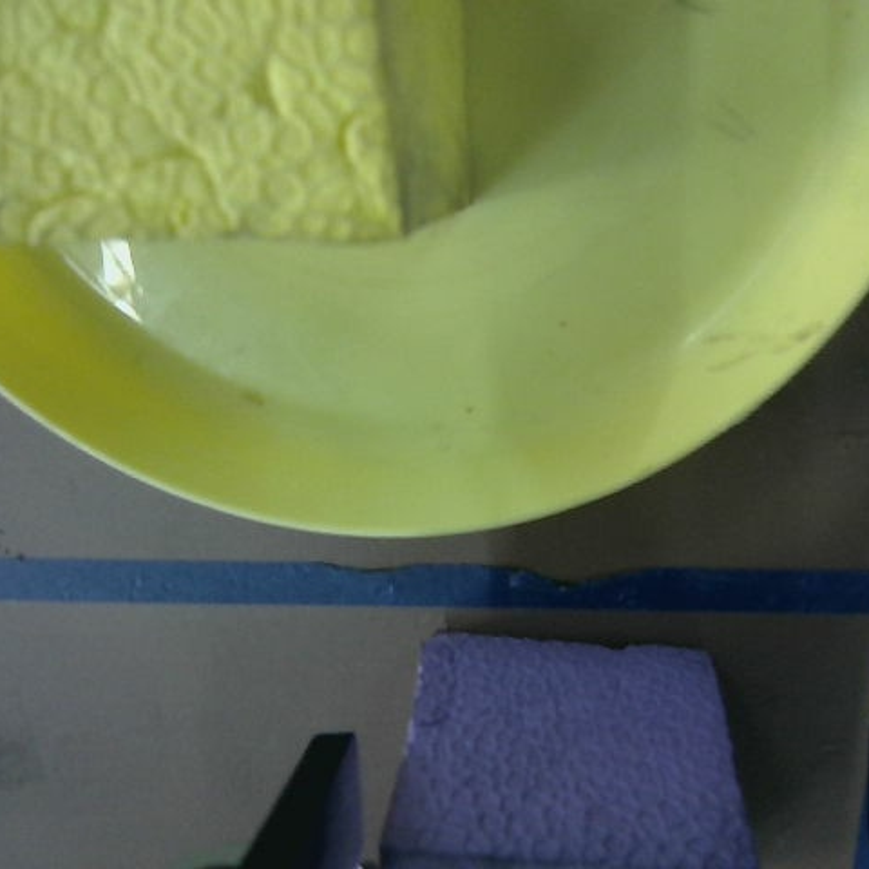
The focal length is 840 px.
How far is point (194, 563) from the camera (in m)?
0.171
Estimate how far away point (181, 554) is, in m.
0.170
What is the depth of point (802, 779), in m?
0.184
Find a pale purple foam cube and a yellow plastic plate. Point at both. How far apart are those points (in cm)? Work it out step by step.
Pale purple foam cube: pixel (569, 752), depth ≈ 14.3 cm
Yellow plastic plate: pixel (562, 364), depth ≈ 15.1 cm
Difference across the image ≈ 6.7 cm
Depth difference = 15.1 − 14.3 = 0.8 cm
Distance = √(difference across the image² + depth difference²) = √(6.7² + 0.8²) = 6.7 cm
